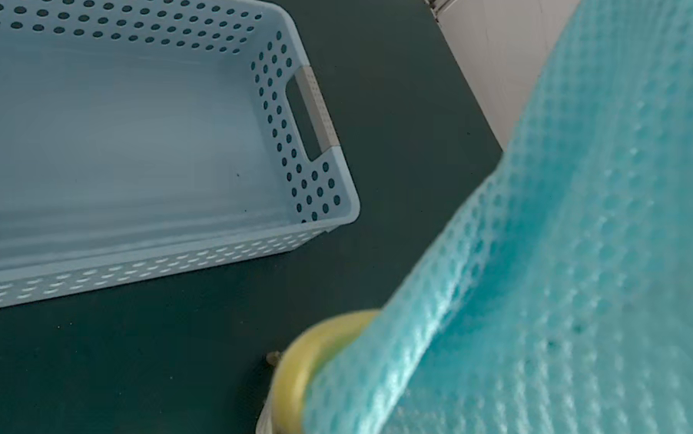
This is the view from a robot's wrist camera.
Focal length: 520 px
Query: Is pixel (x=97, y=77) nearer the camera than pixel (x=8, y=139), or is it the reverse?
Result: Pixel (x=8, y=139).
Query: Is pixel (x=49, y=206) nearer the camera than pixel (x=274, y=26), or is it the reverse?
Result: Pixel (x=49, y=206).
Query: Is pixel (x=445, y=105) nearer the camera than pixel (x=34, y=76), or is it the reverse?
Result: Pixel (x=34, y=76).
